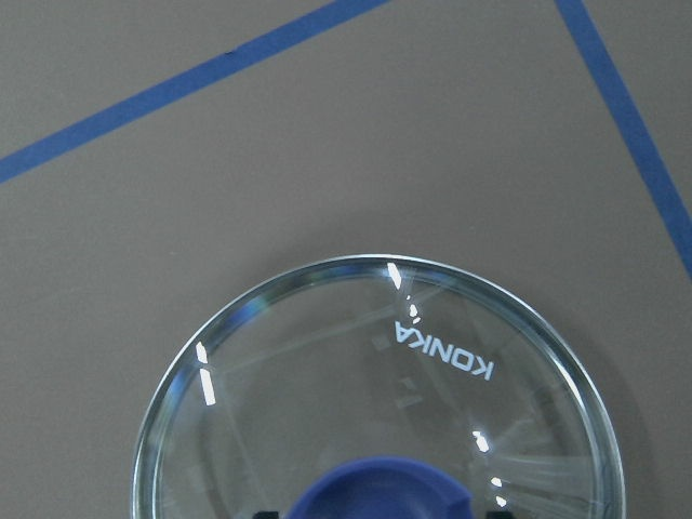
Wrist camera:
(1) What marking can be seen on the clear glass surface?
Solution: The word KONKA is printed on it in white letters.
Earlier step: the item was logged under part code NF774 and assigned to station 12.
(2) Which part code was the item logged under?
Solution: NF774
(3) Could you estimate how far the lid at 356,388 is from the camera? Use centimetres.
Solution: Around 20.3 cm.
(4) How far off is the surface at 270,169 from whoever took this picture? Use centimetres.
Solution: Around 21.2 cm.
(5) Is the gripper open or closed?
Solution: The gripper's state can't be told, because its fingers aren't clearly visible in the photo.
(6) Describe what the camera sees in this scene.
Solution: A round, clear glass lid with a blue knob lies on a plain grey-brown surface, partly cut off by the bottom of the view. Two strips of blue tape or blue lines run across the surface beyond it.
